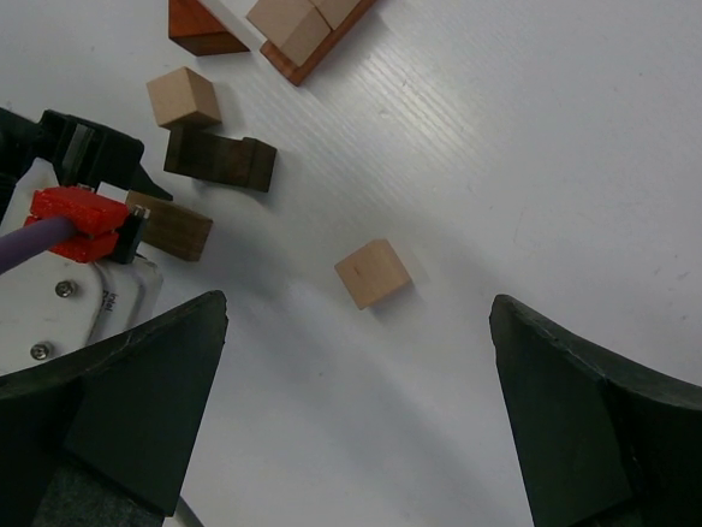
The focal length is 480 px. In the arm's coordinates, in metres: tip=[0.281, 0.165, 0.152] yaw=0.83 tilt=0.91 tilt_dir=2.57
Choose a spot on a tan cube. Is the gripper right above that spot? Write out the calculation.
Tan cube: pixel (184, 100)
Where the gripper would land: (419, 280)
Gap right in the image ≈ -0.140 m
Gap up in the image ≈ 0.110 m
Image right, in the arm's axes = (cos(yaw), sin(yaw)) = (cos(0.83), sin(0.83)) = (0.675, 0.738)
Image up, in the arm's axes = (-sin(yaw), cos(yaw)) = (-0.738, 0.675)
Move = gap right × image right + gap up × image up = -0.140 × (0.675, 0.738) + 0.110 × (-0.738, 0.675) = (-0.176, -0.029) m
Goal = tip + move = (0.281, 0.165) + (-0.176, -0.029) = (0.105, 0.136) m
Distance to move = √((-0.176)² + (-0.029)²) = 0.178 m
Lined up (within 0.02 m)? 0.178 ≥ 0.02, so no
